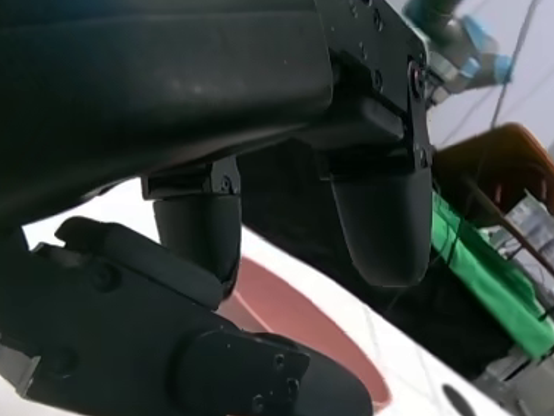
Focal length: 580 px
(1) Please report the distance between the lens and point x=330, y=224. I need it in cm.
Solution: 89.0 centimetres or so.
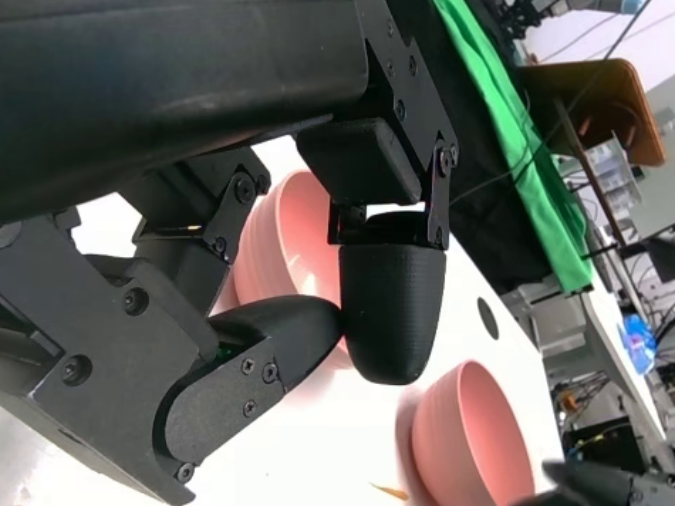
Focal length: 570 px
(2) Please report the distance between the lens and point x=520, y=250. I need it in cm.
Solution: 106.1 centimetres or so.
